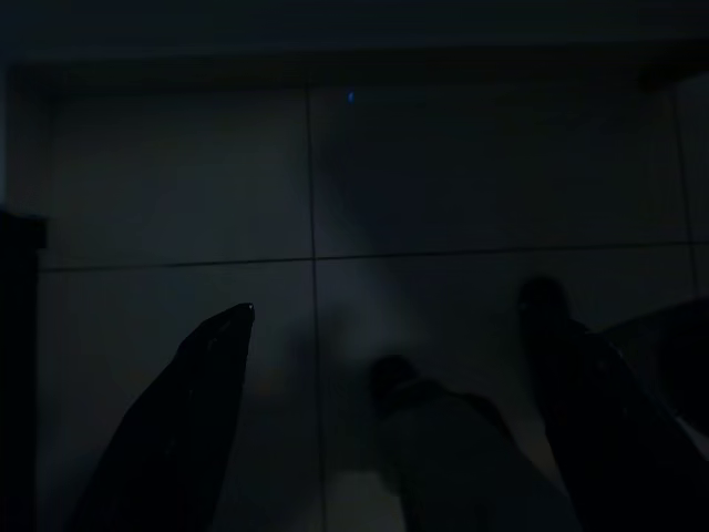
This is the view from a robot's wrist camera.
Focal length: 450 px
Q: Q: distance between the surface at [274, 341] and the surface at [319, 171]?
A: 24.3 cm
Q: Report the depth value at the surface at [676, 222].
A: 63.9 cm
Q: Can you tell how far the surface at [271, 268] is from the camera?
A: 61.7 cm
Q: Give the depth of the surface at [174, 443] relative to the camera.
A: 6.9 cm
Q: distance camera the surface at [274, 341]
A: 60.7 cm
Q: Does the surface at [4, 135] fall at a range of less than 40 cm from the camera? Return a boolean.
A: false
